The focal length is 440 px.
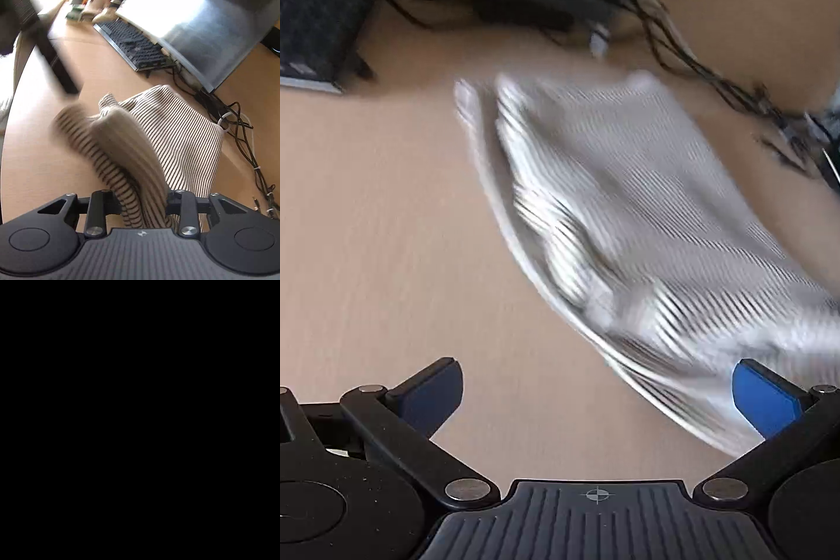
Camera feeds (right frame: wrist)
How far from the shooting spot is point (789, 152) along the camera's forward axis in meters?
0.481

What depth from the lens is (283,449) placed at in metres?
0.068

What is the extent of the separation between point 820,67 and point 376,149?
535 mm

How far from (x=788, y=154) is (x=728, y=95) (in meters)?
0.106

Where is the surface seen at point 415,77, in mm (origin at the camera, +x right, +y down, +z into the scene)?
(-118, -160, 316)

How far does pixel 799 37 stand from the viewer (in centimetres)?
43.3

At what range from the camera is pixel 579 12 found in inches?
11.11

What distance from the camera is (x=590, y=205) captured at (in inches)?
9.34

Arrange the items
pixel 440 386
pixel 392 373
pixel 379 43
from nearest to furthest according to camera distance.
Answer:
pixel 440 386 < pixel 392 373 < pixel 379 43

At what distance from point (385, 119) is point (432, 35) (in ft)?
0.449

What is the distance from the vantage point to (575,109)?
0.287 metres

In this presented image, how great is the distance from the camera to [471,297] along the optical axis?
9.19 inches

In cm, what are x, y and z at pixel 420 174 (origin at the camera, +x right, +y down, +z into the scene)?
(-8.9, -6.6, 26.6)

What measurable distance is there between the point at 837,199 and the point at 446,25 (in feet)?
1.626

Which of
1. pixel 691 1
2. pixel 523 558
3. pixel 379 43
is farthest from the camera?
pixel 691 1

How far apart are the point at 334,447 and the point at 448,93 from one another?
298 millimetres

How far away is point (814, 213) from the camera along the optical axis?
0.426 meters

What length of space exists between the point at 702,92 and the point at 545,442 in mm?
440

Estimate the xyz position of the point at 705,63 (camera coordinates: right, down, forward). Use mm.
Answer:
(177, -268, 480)

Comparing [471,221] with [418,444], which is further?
[471,221]

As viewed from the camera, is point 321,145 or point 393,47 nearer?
point 321,145

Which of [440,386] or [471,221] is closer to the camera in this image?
[440,386]

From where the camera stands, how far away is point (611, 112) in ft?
0.976
